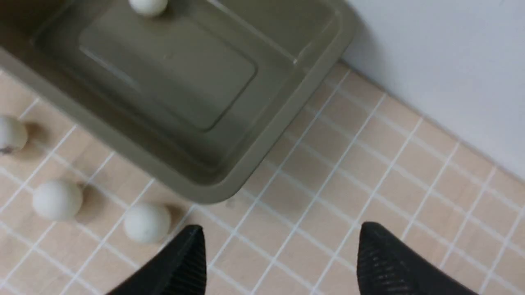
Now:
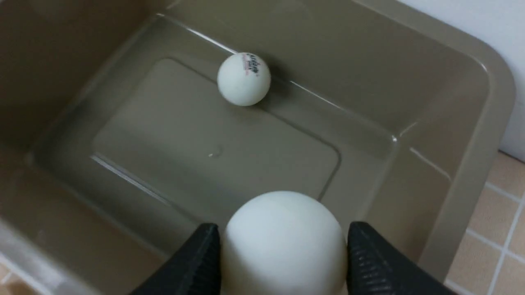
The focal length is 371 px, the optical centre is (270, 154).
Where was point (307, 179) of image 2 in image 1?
[231, 81]
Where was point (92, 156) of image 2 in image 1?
[78, 47]
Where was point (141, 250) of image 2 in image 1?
[111, 113]
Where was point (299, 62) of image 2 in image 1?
out of view
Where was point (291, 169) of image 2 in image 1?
[221, 72]
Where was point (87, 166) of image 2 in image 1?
[74, 53]
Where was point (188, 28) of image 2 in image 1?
out of view
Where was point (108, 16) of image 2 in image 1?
out of view
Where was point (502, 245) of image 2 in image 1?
[354, 136]
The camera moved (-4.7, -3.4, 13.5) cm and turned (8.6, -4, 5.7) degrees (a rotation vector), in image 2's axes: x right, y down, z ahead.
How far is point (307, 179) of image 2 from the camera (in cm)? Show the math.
Same point in image 1: (231, 81)
Lens distortion: small
Without the rotation = (231, 81) rotated by (-8.6, 4, -5.7) degrees = (253, 141)
Parallax in x = 253 - 307 = -54 px
Pixels from centre = 253 - 270 = -17 px
Depth = (focal length × move right - pixels from centre × move ahead) / parallax = (371 × (-4.7) - (-17) × 13.5) / (-54) = (-1743.7 - (-229.5)) / (-54) = -1514.2 / (-54) = 28.0 cm
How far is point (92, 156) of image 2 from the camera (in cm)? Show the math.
Same point in image 1: (78, 47)
Lens distortion: small
Without the rotation = (78, 47) rotated by (-8.6, 4, -5.7) degrees = (108, 125)
Parallax in y = 125 - 156 = -31 px
Pixels from centre = 125 - 154 = -29 px
Depth = (focal length × move down - pixels from centre × move ahead) / parallax = (371 × (-3.4) - (-29) × 13.5) / (-31) = (-1261.4 - (-391.5)) / (-31) = -869.9 / (-31) = 28.1 cm
